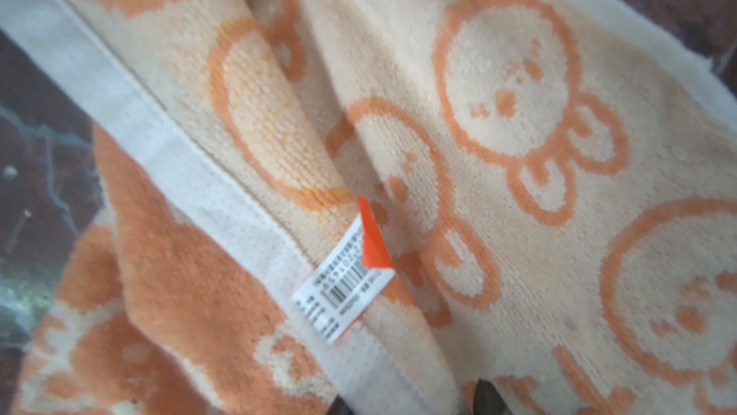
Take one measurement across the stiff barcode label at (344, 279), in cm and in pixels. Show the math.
True span ≈ 1.5 cm
Endpoints: (323, 261), (370, 302)
Apparent span = √((370 - 323)² + (302 - 261)²) = 62 px
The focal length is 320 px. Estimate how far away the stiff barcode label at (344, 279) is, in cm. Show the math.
Distance = focal length × true span / apparent span = 320 × 1.5 / 62 = 7.7 cm
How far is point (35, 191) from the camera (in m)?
0.102
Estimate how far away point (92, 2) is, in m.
0.079
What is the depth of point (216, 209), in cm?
8.2
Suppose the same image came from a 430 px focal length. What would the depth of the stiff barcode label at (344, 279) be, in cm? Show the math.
Distance = focal length × true span / apparent span = 430 × 1.5 / 62 = 10.4 cm
